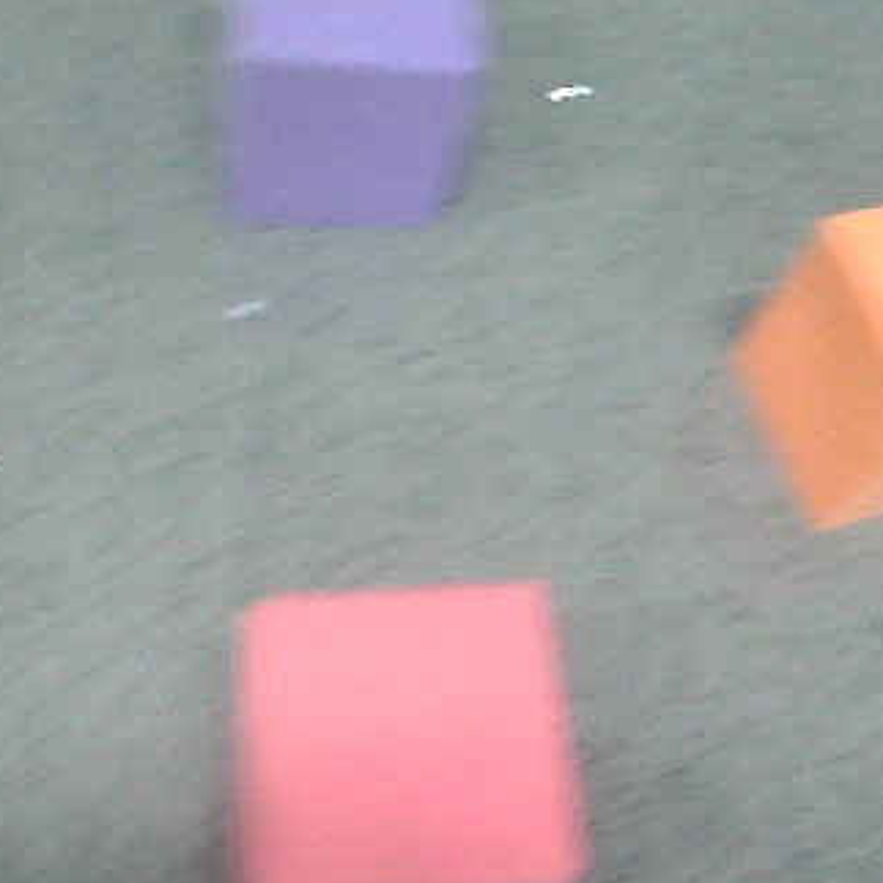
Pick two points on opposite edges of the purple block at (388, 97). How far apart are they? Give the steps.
Physical size ~ 6.5 cm
Edge pixels: (223, 97), (478, 97)
Apparent size = 478 - 223 = 255 px
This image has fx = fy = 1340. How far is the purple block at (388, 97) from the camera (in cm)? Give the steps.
Distance from the camera = focal length * physical size / apparent size = 1340 * 6.5 / 255 = 34.2 cm
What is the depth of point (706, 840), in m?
0.324
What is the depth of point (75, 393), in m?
0.344
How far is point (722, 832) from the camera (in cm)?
32.5
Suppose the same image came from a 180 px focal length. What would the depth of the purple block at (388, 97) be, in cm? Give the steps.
Distance from the camera = focal length * physical size / apparent size = 180 * 6.5 / 255 = 4.6 cm
